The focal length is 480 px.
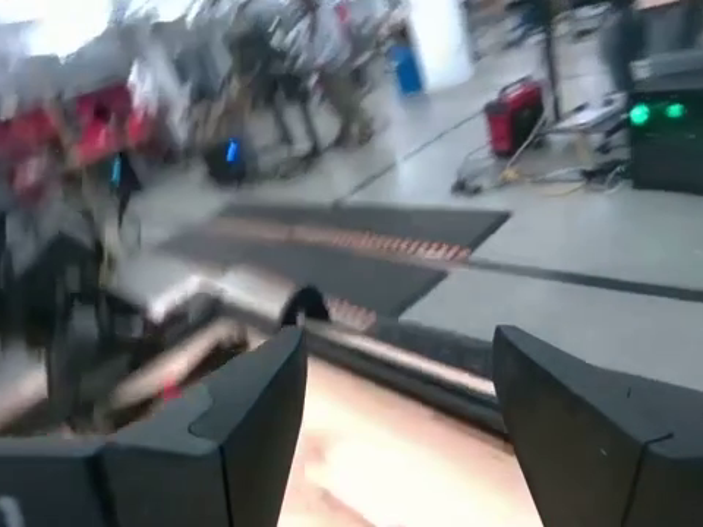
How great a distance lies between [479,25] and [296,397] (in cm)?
646.0

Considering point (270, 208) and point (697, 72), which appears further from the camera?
point (270, 208)

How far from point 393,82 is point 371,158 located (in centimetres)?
191.7

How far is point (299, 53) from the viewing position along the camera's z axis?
15.030ft

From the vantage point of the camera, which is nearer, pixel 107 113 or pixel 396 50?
pixel 107 113

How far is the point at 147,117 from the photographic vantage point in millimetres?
5107

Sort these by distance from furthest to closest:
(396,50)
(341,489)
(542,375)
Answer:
(396,50), (341,489), (542,375)

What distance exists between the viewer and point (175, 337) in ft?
1.91

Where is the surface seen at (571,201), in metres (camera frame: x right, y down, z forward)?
(1.169, -0.329, 2.493)

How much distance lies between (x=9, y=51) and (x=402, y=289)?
4.63 m

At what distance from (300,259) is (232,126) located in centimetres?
270.2

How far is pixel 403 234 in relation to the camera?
2752 mm

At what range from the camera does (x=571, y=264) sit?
1987mm

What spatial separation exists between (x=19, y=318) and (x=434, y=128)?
15.085 feet

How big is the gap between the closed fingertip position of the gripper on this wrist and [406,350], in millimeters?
324

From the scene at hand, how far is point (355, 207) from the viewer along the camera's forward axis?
3403 mm

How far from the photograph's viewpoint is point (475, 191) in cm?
301.8

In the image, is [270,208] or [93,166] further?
[93,166]

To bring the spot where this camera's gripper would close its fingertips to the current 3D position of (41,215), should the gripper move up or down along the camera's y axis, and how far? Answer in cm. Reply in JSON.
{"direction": "up", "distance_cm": 5.6}

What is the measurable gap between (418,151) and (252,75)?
1.82 m

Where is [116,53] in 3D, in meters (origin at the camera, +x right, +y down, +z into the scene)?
(-2.381, -2.128, 4.812)

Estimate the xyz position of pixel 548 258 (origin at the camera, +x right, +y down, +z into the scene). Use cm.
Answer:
(87.4, -2.2, 208.7)

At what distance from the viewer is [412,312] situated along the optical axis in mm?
2040

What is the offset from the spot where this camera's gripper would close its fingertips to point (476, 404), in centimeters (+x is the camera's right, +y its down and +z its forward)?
(7.8, 8.2, 22.7)

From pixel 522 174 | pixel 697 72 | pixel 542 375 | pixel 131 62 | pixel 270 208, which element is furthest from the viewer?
pixel 131 62

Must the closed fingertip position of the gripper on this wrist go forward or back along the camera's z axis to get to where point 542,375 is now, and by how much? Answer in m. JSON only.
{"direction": "back", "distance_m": 0.028}

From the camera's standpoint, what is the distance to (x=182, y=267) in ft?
11.17
